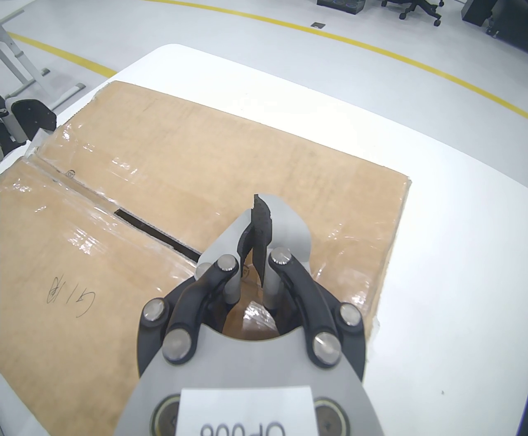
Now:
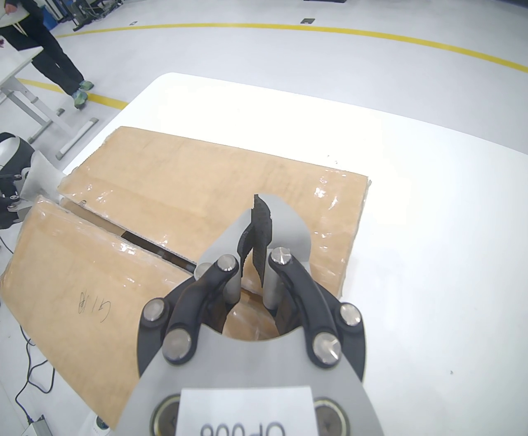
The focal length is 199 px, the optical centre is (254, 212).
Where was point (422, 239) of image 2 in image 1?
[421, 255]
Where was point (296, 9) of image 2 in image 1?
[308, 12]
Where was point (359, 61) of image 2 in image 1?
[363, 74]
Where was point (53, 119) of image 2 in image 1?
[36, 78]
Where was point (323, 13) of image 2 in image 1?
[333, 21]
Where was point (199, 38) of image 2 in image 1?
[205, 20]
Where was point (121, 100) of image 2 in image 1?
[111, 69]
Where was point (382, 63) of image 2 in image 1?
[383, 80]
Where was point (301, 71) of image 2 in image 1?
[306, 73]
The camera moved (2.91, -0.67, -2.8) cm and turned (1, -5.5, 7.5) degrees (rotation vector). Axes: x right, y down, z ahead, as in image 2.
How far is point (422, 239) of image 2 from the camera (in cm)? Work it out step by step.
Match in image 1: (421, 255)
Lens distortion: too large to triangulate
Depth by eye ≈ 27.6 cm
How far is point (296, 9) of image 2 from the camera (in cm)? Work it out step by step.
Match in image 1: (308, 12)
Lens distortion: too large to triangulate
Depth by eye ≈ 192.4 cm
